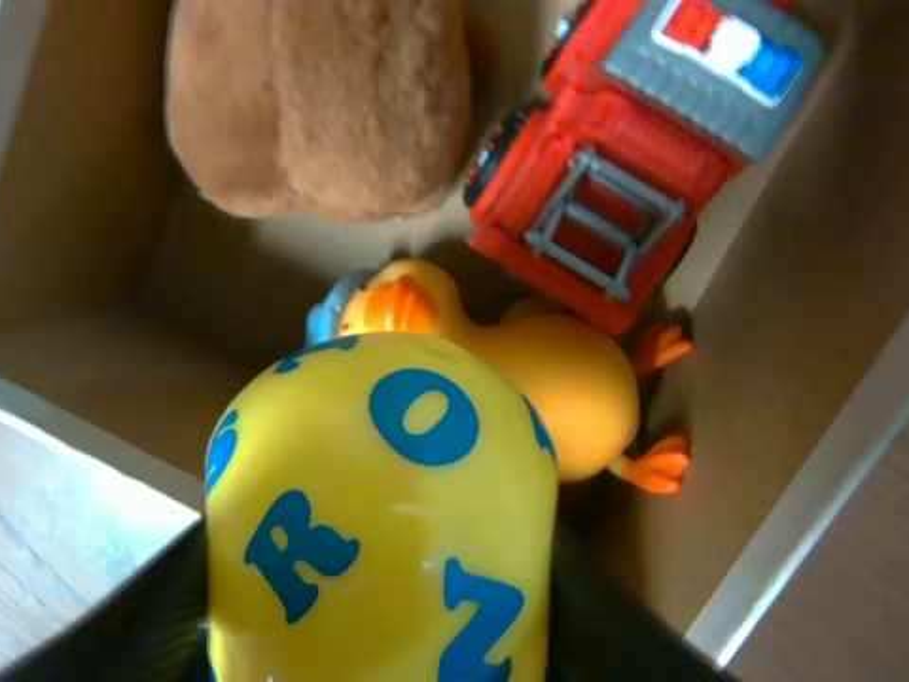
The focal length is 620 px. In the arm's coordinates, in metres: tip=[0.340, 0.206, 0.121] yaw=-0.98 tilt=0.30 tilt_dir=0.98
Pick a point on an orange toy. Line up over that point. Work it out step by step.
Orange toy: at (561, 360)
Going straight down, the gripper lands at: (371, 564)
Gap right in the image ≈ 0.042 m
Gap up in the image ≈ 0.018 m
Image right, in the arm's axes = (cos(yaw), sin(yaw)) = (cos(-0.98), sin(-0.98)) = (0.557, -0.830)
Image up, in the arm's axes = (-sin(yaw), cos(yaw)) = (0.830, 0.557)
Move = gap right * image right + gap up * image up = 0.042 * (0.557, -0.830) + 0.018 * (0.830, 0.557) = (0.038, -0.025) m
New position = tip + move = (0.340, 0.206) + (0.038, -0.025) = (0.378, 0.181) m
Distance to move = sqrt(0.038^2 + (-0.025)^2) = 0.045 m
Lined up already (within 0.02 m)? 0.045 >= 0.02, so no
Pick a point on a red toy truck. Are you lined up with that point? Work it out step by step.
Red toy truck: at (675, 74)
Going straight down, the gripper lands at: (371, 564)
Gap right in the image ≈ 0.057 m
Gap up in the image ≈ 0.085 m
Image right, in the arm's axes = (cos(yaw), sin(yaw)) = (cos(-0.98), sin(-0.98)) = (0.557, -0.830)
Image up, in the arm's axes = (-sin(yaw), cos(yaw)) = (0.830, 0.557)
Move = gap right * image right + gap up * image up = 0.057 * (0.557, -0.830) + 0.085 * (0.830, 0.557) = (0.102, 0.000) m
New position = tip + move = (0.340, 0.206) + (0.102, 0.000) = (0.442, 0.206) m
Distance to move = sqrt(0.102^2 + 0.000^2) = 0.102 m
Lined up (within 0.02 m)? 0.102 >= 0.02, so no
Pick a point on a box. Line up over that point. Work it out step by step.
Box: at (106, 302)
Going straight down, the gripper lands at: (371, 564)
Gap right in the image ≈ -0.104 m
Gap up in the image ≈ 0.029 m
Image right, in the arm's axes = (cos(yaw), sin(yaw)) = (cos(-0.98), sin(-0.98)) = (0.557, -0.830)
Image up, in the arm's axes = (-sin(yaw), cos(yaw)) = (0.830, 0.557)
Move = gap right * image right + gap up * image up = -0.104 * (0.557, -0.830) + 0.029 * (0.830, 0.557) = (-0.034, 0.102) m
New position = tip + move = (0.340, 0.206) + (-0.034, 0.102) = (0.306, 0.308) m
Distance to move = sqrt((-0.034)^2 + 0.102^2) = 0.108 m
Lined up already (within 0.02 m)? 0.108 >= 0.02, so no
